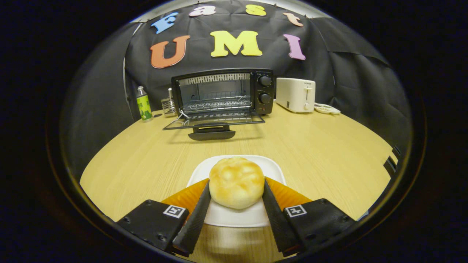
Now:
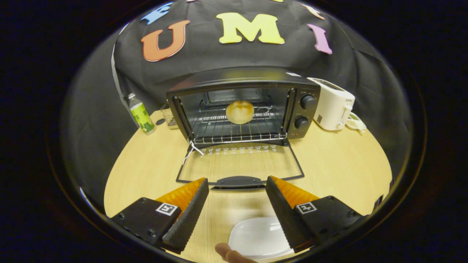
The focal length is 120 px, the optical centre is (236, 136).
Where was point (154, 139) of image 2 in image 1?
[151, 123]
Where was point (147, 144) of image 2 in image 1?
[144, 126]
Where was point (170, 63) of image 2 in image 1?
[171, 70]
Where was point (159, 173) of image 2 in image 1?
[149, 138]
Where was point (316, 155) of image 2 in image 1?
[284, 124]
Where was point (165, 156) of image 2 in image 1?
[157, 130]
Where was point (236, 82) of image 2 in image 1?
[214, 70]
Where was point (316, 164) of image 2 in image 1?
[283, 128]
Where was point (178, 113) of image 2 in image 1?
[176, 91]
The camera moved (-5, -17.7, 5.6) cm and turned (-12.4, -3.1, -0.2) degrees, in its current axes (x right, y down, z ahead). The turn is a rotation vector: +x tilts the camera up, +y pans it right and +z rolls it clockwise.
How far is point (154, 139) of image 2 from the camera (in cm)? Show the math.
Match in image 1: (151, 123)
Lens distortion: too large to triangulate
Estimated depth: about 38.2 cm
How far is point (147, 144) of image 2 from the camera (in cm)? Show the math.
Match in image 1: (144, 126)
Lens distortion: too large to triangulate
Estimated depth: about 36.3 cm
